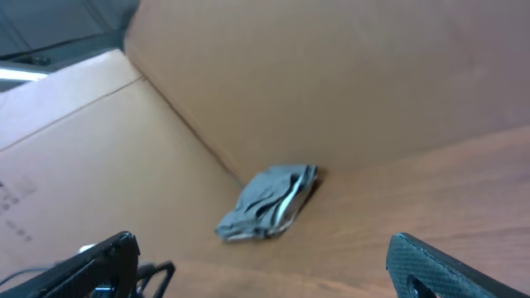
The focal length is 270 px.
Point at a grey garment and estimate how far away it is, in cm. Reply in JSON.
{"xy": [273, 197], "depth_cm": 71.3}
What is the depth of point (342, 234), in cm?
52.0
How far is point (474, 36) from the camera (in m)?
0.45
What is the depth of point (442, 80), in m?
0.51
